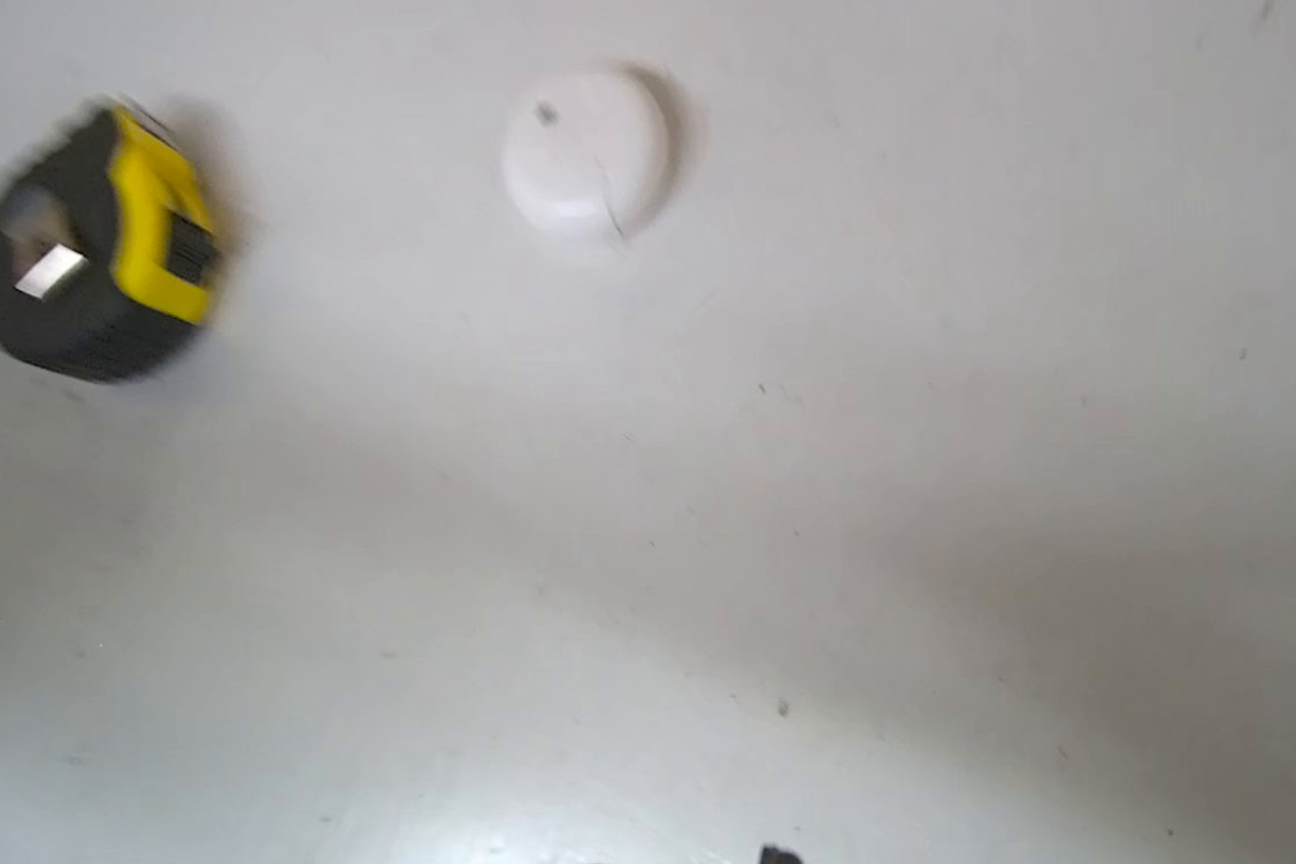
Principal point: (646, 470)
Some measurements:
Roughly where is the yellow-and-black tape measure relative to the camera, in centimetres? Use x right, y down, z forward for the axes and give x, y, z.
(-17.7, -6.1, 23.5)
